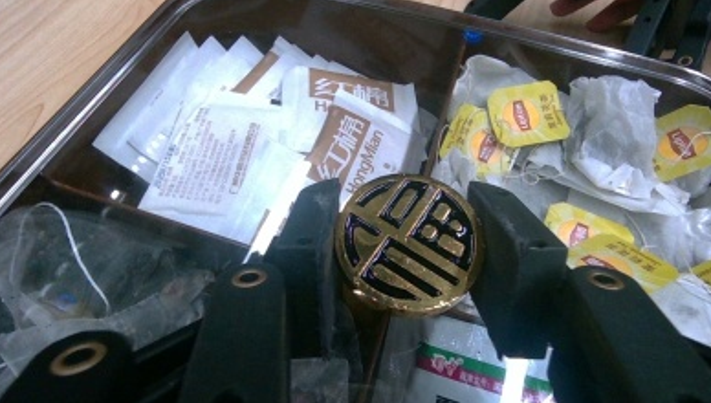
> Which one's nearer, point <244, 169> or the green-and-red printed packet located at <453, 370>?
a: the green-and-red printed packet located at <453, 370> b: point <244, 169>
a
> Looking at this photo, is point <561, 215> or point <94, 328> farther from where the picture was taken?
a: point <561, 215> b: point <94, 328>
a
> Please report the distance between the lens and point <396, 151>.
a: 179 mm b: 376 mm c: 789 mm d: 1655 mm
a
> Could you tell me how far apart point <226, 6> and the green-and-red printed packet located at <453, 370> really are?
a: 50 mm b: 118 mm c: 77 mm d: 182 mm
d
